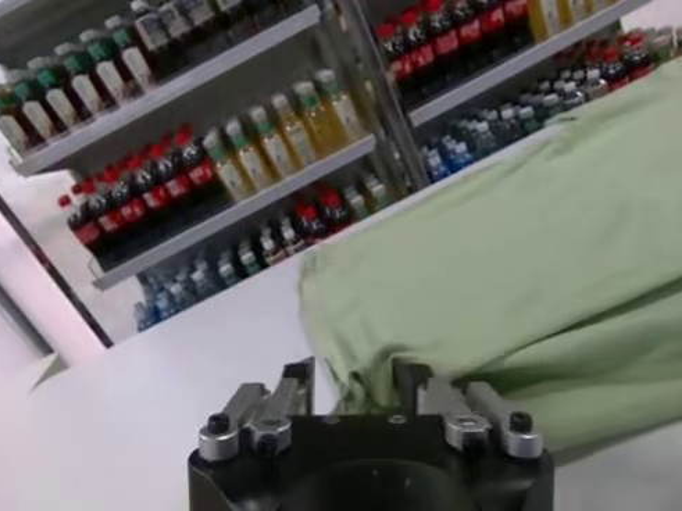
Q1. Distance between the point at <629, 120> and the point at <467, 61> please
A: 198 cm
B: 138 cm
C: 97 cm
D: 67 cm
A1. C: 97 cm

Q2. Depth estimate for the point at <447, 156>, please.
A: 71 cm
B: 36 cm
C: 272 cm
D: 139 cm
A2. D: 139 cm

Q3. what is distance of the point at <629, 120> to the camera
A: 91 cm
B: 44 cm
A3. B: 44 cm

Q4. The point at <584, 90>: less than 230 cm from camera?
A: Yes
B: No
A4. A: Yes

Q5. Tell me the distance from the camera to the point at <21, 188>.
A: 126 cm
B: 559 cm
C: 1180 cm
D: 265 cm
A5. A: 126 cm

